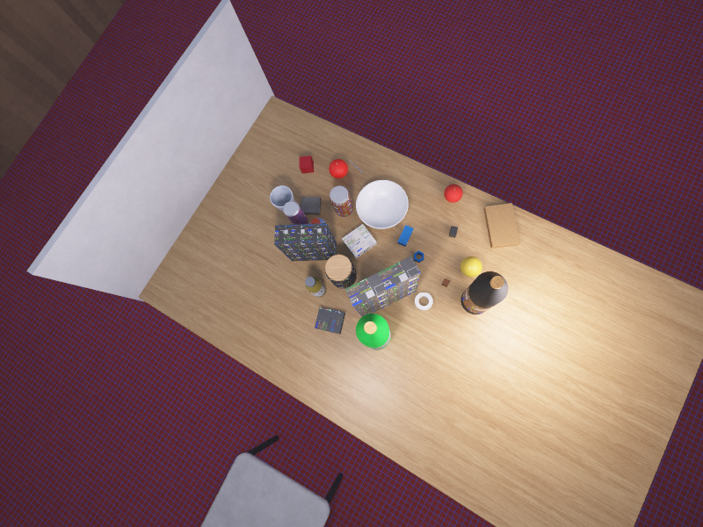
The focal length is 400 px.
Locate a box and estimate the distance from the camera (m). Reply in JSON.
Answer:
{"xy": [329, 320], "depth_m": 1.293}

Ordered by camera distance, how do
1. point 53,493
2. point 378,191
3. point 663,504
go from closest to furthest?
point 378,191 → point 663,504 → point 53,493

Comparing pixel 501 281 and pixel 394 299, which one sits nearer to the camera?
pixel 501 281

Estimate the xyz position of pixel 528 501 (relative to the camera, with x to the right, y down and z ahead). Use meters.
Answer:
(0.497, 0.670, 1.134)

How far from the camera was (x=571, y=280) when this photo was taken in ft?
4.146

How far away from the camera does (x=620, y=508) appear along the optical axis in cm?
110.5

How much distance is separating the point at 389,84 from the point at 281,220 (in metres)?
1.555

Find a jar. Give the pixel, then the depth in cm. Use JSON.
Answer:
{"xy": [341, 201], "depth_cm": 128.0}

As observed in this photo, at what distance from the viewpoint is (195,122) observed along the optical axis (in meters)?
1.267

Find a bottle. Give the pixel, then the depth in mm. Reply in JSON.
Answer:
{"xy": [373, 331], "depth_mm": 989}

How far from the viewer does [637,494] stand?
110.8cm

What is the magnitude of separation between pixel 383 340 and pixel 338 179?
2.115 ft

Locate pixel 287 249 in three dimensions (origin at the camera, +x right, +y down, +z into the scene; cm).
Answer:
(-19.7, -4.2, 124.8)

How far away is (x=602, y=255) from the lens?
1.271 meters

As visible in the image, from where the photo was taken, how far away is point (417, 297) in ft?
4.225

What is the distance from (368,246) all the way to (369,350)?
33.6 cm

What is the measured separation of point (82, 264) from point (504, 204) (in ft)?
4.234

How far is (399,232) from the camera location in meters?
1.366

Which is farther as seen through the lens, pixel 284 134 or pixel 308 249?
pixel 284 134

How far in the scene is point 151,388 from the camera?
2.250m
